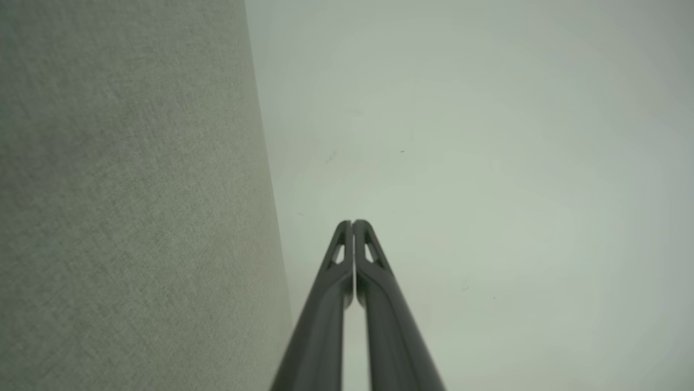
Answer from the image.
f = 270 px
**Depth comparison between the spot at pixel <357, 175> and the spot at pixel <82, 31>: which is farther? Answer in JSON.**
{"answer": "spot at pixel <357, 175>"}

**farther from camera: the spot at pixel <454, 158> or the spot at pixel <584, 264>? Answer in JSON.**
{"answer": "spot at pixel <584, 264>"}

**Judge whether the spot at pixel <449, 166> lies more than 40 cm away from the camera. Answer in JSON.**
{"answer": true}

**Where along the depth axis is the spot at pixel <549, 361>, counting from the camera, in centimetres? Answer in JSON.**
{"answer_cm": 87.5}

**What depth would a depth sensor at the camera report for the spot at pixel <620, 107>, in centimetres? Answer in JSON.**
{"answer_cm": 48.5}

